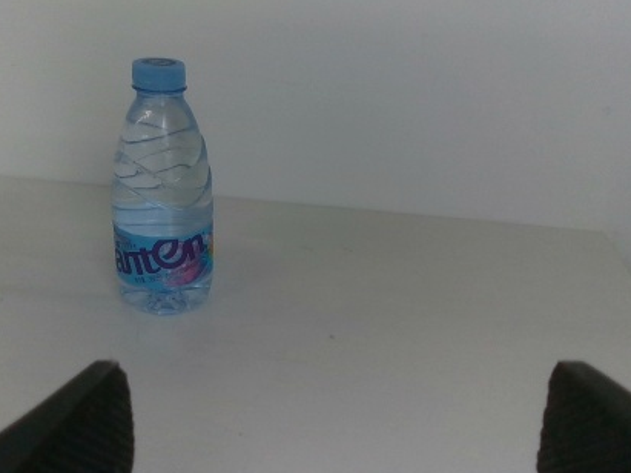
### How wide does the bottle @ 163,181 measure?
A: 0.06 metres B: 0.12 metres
A

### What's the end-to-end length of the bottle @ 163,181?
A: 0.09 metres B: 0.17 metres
B

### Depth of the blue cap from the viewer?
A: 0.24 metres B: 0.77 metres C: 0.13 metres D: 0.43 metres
D

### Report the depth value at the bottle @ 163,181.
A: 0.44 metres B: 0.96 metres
A

